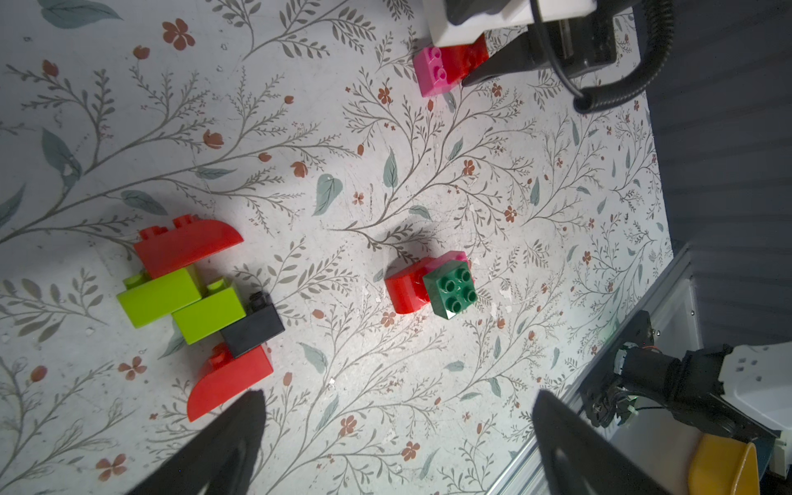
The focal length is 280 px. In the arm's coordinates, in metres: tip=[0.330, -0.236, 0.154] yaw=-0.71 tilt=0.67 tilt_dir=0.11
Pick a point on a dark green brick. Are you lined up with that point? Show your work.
Dark green brick: at (449, 282)
Where the gripper would land if lowered straight down: (312, 316)
Gap right in the image ≈ 0.087 m
Gap up in the image ≈ 0.025 m
Image right, in the arm's axes = (cos(yaw), sin(yaw)) = (cos(-0.71), sin(-0.71)) = (0.758, -0.652)
Image up, in the arm's axes = (-sin(yaw), cos(yaw)) = (0.652, 0.758)
Move = gap right × image right + gap up × image up = 0.087 × (0.758, -0.652) + 0.025 × (0.652, 0.758) = (0.082, -0.038) m
Target = tip + move = (0.330, -0.236) + (0.082, -0.038) = (0.412, -0.274) m
Length of the move = √(0.082² + (-0.038)²) = 0.090 m
Lined up (within 0.02 m)? 0.090 ≥ 0.02, so no
